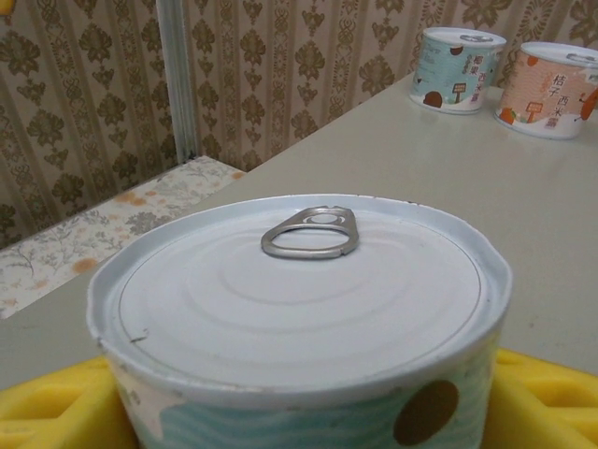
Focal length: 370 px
**Question:** How much distance separates the camera from the surface at x=198, y=392? Give it in cm. Digits only.
**Answer:** 4.4

**Question:** Depth-wise, the surface at x=373, y=249 or the pinkish tin near x=556, y=89: which comes first?
**Answer:** surface at x=373, y=249

**Question:** What's the depth of the grey counter near x=402, y=159 in this frame? Give it in cm. Digits only.
**Answer:** 26.5

**Question:** Estimate the camera's range to the teal-labelled tin near x=299, y=309. Give it in cm. Digits only.
**Answer:** 6.2

**Question:** how far away is the surface at x=16, y=170 from the camera in this shot
Give it in cm. Digits only.
**Answer:** 68.9

**Question:** Where along the depth axis is the surface at x=46, y=106, counting from the camera? Give it in cm. Digits only.
**Answer:** 68.9

**Question:** Is the surface at x=186, y=260 nearer to the camera than the surface at x=363, y=152, or the other way round?
**Answer:** surface at x=186, y=260

